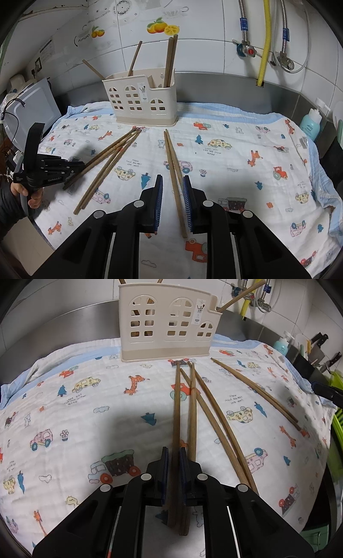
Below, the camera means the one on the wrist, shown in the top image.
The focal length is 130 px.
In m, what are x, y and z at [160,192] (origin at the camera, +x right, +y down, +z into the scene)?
(-0.009, 0.036, 0.098)

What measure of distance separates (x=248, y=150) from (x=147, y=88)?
26.7 centimetres

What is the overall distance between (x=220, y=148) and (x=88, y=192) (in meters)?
0.29

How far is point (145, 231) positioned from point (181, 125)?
0.30 metres

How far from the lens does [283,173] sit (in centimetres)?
20.2

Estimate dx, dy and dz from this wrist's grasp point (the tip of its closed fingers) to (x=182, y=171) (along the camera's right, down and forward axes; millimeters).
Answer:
(20, 10, 112)

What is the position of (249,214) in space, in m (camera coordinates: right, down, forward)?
(0.048, 0.041, 0.062)

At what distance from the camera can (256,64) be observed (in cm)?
29.0

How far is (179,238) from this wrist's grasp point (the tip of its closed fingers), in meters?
0.10

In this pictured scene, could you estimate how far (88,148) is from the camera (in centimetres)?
31.0

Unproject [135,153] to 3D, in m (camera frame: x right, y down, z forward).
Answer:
(-0.079, 0.017, 0.283)

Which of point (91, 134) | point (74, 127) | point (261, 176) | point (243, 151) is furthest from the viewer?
point (74, 127)

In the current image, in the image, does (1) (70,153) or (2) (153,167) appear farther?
(1) (70,153)

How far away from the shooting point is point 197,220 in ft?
0.23

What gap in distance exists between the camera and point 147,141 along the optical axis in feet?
1.01

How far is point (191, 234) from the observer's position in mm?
158

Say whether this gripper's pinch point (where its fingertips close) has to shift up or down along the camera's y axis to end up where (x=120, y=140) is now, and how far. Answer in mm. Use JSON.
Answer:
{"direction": "up", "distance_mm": 51}

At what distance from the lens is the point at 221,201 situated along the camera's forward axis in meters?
0.19

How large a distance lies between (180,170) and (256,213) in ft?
0.52

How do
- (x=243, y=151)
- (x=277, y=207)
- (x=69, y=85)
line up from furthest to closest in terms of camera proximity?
1. (x=69, y=85)
2. (x=243, y=151)
3. (x=277, y=207)

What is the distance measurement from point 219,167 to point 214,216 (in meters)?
0.18

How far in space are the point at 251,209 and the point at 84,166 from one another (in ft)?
1.14

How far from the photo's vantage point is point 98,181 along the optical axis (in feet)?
0.76

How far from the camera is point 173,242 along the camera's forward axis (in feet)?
0.50

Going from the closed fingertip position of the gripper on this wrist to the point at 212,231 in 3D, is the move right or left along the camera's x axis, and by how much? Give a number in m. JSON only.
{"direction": "right", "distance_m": 0.020}

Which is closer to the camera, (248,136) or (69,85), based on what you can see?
(248,136)

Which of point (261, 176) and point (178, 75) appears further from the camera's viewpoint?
point (178, 75)
